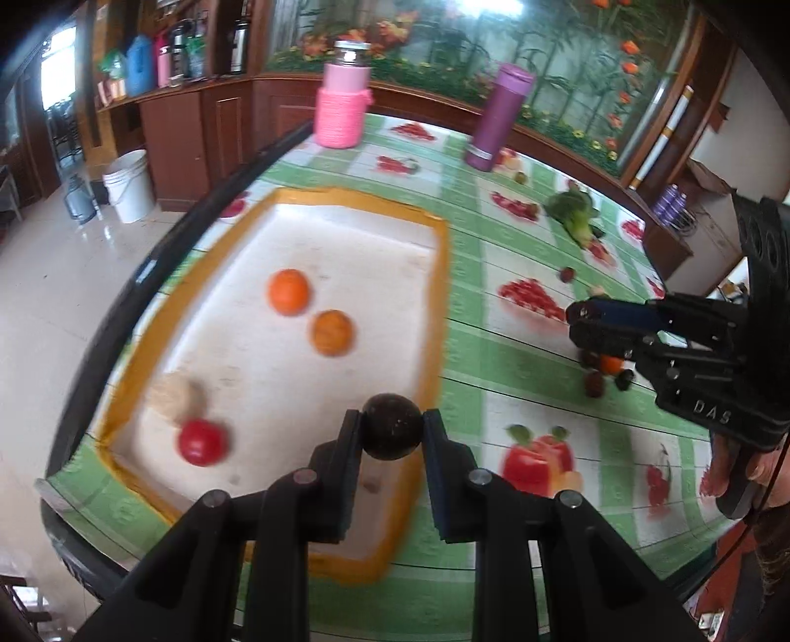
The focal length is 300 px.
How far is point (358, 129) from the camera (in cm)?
39.3
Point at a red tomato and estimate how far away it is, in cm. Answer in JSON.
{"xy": [202, 440], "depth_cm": 14.1}
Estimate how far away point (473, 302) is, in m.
0.279
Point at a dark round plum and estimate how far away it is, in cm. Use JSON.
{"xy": [392, 429], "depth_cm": 10.8}
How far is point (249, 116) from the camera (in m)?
0.979
